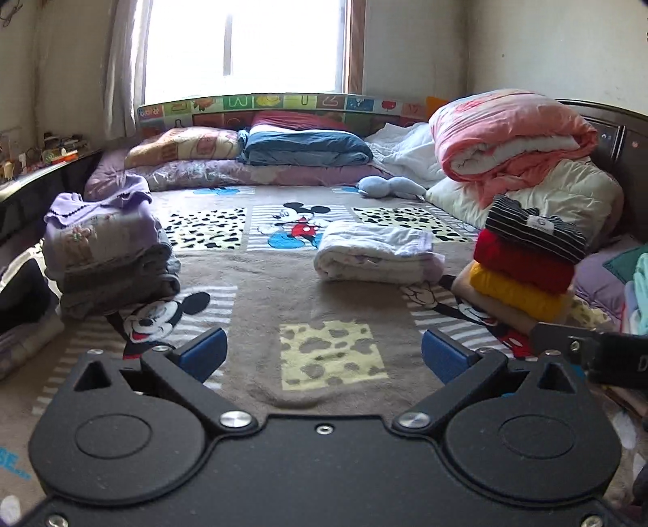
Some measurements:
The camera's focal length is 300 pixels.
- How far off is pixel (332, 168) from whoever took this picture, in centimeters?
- about 127.6 cm
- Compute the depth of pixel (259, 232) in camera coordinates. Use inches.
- about 30.8 in
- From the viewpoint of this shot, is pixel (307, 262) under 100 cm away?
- yes
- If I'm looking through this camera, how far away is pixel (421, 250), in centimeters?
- about 55.5 cm
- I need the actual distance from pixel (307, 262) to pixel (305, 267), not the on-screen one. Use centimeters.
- about 2.2 cm
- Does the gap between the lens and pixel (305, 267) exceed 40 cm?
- yes
